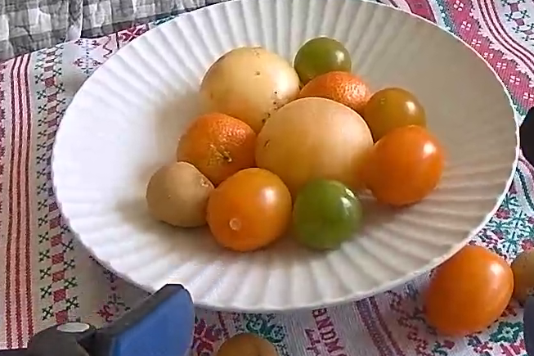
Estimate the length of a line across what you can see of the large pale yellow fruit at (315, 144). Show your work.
True size ≈ 4.9 cm
Edges: (256, 150), (372, 140)
Size in pixels = √((372 - 256)² + (150 - 140)²) = 116 px
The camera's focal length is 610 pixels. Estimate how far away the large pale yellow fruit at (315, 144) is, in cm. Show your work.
Distance from the camera = focal length × true size / size in pixels = 610 × 4.9 / 116 = 25.8 cm
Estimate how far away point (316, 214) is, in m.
0.231
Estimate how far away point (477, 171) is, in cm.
25.7
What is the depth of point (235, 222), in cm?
22.6
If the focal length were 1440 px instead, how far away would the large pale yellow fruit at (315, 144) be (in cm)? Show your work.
Distance from the camera = focal length × true size / size in pixels = 1440 × 4.9 / 116 = 60.8 cm
